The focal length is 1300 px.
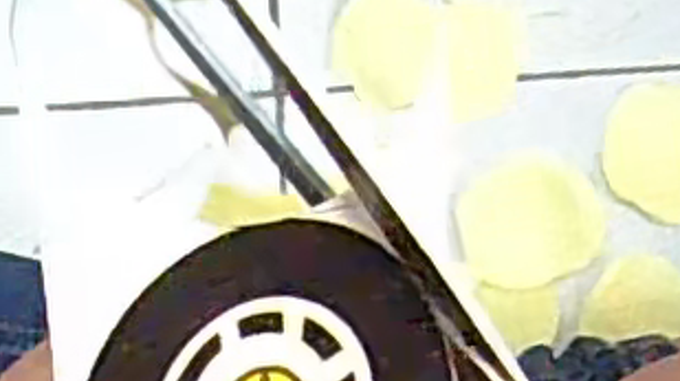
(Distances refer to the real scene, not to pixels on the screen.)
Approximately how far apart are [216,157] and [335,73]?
5.8cm

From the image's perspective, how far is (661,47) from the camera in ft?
1.689

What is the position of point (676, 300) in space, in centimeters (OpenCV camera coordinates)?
(12.4, 4.1, 47.8)

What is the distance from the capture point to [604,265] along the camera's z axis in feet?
1.584

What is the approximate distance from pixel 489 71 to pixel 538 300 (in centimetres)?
9.5

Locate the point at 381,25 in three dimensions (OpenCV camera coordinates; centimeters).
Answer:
(1.7, -6.6, 51.9)

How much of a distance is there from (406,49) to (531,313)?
0.383 feet

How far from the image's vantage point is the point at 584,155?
50.0 centimetres

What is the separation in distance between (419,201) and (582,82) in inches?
3.22

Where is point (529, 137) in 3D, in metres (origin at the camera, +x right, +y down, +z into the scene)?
(0.074, -0.021, 0.505)

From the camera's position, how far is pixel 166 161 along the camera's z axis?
508 mm

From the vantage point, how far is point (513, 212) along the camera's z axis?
0.494 m

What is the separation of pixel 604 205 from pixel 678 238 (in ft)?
0.099

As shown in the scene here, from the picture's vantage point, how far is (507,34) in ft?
1.700

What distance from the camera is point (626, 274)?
482 millimetres

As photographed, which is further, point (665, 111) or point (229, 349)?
point (665, 111)

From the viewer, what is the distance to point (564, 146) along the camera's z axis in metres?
0.502

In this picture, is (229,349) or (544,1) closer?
(229,349)

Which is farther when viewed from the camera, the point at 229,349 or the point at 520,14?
the point at 520,14

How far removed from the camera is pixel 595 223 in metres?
0.489

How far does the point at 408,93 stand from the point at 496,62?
3.8 centimetres
